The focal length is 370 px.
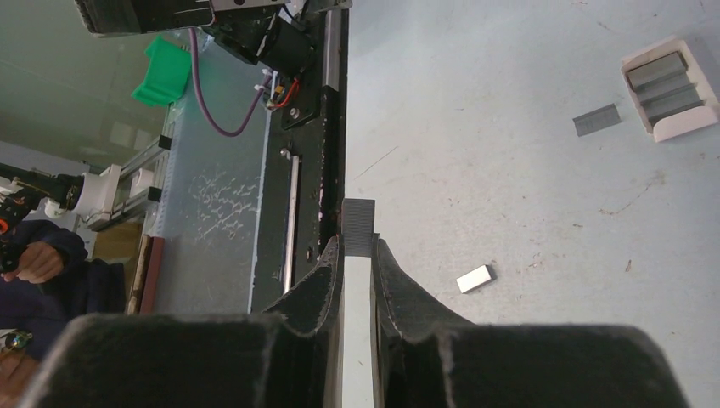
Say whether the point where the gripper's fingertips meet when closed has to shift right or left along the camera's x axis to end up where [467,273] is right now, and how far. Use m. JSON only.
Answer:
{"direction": "right", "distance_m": 0.084}

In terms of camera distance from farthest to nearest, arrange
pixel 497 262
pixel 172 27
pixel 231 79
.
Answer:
1. pixel 231 79
2. pixel 497 262
3. pixel 172 27

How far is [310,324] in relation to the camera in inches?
2.70

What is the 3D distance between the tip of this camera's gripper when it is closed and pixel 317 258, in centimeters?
26.6

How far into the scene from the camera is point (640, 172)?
0.752ft

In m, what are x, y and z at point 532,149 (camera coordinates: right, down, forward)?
(0.130, -0.042, 0.279)

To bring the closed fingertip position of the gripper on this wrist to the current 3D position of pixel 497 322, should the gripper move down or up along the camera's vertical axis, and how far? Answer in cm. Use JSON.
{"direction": "down", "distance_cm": 6.9}

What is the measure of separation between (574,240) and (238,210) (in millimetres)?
443

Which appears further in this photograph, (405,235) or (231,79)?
(231,79)

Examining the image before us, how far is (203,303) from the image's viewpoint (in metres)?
0.544

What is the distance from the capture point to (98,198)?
0.928 m

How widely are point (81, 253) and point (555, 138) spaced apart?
1185 mm

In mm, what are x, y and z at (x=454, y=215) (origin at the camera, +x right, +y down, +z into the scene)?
(77, 10, 310)

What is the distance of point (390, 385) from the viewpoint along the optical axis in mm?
59

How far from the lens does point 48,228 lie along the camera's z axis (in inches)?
37.46

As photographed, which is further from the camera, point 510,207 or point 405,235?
point 405,235

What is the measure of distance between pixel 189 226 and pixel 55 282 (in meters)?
0.569

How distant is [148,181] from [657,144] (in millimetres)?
924

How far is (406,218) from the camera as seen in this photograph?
342 millimetres

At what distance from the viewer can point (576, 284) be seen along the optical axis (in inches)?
9.36

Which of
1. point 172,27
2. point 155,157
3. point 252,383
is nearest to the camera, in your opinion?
point 252,383

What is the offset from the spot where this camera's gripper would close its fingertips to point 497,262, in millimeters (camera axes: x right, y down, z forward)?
(103, 27, 126)

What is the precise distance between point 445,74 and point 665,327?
26.2 cm

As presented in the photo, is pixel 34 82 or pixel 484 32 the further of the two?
pixel 34 82

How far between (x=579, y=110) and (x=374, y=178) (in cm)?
19.2

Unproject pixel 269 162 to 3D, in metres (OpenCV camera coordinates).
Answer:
(-0.132, -0.058, 0.517)

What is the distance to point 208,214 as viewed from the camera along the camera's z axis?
0.605 m
